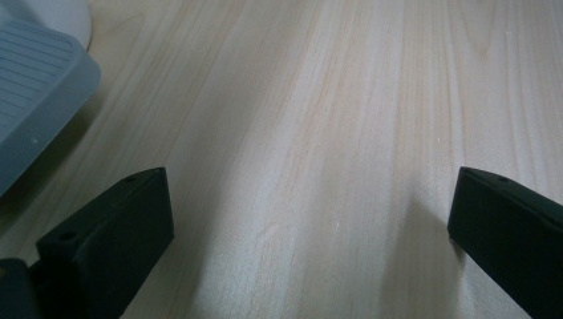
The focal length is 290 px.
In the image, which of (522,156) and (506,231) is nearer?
(506,231)

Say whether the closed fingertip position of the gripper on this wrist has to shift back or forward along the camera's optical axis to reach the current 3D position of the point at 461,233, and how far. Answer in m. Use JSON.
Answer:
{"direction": "back", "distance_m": 0.027}

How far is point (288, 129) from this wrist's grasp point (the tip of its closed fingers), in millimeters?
21

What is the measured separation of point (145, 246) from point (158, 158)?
0.043m

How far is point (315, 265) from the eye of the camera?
0.093 m

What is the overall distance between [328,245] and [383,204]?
0.025m

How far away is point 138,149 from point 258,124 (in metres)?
0.047

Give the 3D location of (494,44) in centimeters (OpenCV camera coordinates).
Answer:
(10.3, -5.6, 13.8)

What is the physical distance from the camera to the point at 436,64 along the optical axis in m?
0.132

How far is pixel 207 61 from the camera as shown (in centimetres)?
13.1

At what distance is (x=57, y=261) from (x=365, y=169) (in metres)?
0.093

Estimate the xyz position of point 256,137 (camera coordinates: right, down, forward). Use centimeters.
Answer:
(-1.0, -0.9, 11.4)

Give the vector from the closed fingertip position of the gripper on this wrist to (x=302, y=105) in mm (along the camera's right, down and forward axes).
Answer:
(-1, -30, 7)

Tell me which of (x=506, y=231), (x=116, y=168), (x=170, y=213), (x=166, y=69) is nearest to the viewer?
(x=506, y=231)

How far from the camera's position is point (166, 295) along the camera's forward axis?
8.9 centimetres

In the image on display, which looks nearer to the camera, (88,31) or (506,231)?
(506,231)

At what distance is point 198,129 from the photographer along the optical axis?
0.115 metres

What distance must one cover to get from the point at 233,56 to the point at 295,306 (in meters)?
0.106

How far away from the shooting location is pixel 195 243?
96mm

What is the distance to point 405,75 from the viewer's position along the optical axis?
0.423 feet

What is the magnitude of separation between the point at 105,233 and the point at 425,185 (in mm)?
101

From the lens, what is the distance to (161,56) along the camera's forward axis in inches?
5.20

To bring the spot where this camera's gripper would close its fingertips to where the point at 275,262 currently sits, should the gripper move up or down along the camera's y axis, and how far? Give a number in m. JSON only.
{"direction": "down", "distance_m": 0.026}

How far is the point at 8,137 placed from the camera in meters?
0.077

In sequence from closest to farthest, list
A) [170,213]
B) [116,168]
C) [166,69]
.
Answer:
[170,213], [116,168], [166,69]

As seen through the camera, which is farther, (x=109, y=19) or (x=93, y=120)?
(x=109, y=19)

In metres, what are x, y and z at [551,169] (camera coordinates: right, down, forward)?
(0.103, 0.004, 0.109)
